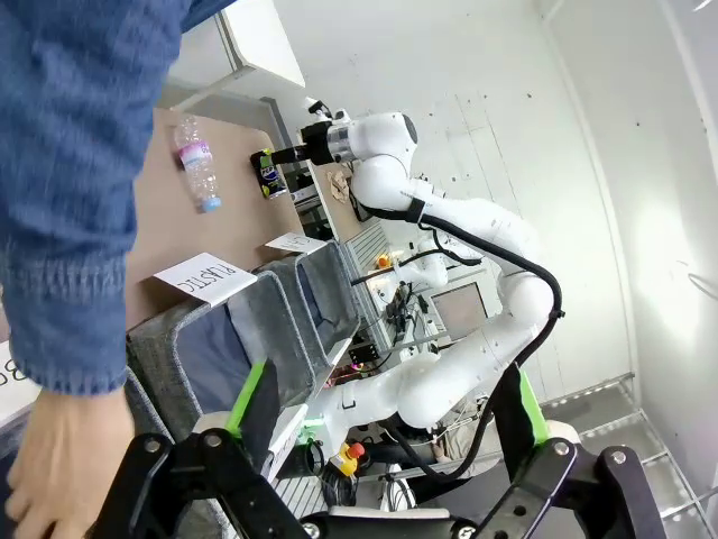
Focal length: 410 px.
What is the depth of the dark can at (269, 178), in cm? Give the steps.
Real size: about 11.5 cm
Endpoints: (258, 151), (277, 196)
Apparent size = sqrt((277 - 258)^2 + (196 - 151)^2) = 49 px
Depth = focal length * real size / apparent size = 410 * 11.5 / 49 = 96.2 cm
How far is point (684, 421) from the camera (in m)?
2.36
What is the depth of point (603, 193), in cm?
296.7
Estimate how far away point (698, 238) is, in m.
1.93
